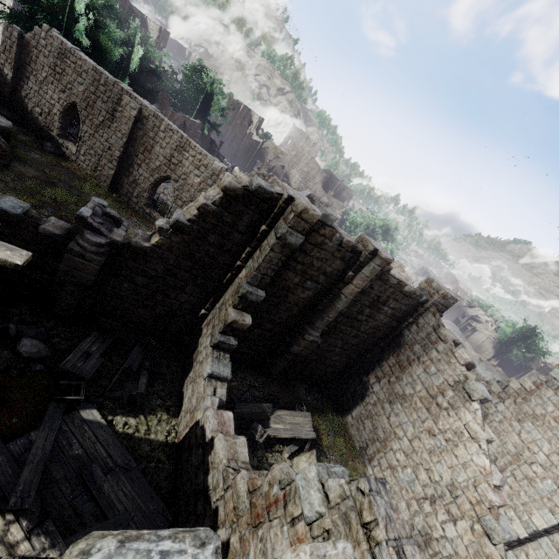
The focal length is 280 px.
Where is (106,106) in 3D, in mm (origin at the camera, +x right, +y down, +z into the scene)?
(-11485, -11544, 18609)

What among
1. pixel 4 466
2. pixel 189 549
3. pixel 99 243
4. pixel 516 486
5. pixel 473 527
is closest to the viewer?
pixel 189 549

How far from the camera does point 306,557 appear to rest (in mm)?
1983

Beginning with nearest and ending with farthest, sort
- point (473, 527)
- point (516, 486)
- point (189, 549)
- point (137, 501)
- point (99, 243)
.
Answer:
point (189, 549) < point (137, 501) < point (99, 243) < point (473, 527) < point (516, 486)

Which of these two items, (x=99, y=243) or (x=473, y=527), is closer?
(x=99, y=243)

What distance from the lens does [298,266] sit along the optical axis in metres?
11.3

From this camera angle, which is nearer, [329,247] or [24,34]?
[329,247]

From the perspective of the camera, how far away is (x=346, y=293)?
11953 mm

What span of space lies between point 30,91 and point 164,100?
15209 millimetres

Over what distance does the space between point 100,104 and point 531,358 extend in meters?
103

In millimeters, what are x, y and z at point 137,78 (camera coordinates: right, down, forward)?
(-16821, -23860, 33125)

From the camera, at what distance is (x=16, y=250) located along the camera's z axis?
3.97m

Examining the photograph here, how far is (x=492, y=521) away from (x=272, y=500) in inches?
362

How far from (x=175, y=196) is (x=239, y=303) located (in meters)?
12.8

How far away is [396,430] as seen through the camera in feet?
41.7

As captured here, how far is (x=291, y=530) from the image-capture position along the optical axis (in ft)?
14.2

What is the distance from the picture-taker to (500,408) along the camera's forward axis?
14164 mm

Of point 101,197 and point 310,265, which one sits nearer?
point 310,265

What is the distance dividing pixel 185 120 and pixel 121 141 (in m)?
22.4

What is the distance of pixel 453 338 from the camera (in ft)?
40.7

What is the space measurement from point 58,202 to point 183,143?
7.96m

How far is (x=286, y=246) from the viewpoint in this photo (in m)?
9.42

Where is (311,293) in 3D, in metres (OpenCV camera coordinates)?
(1.40, 0.59, 12.28)
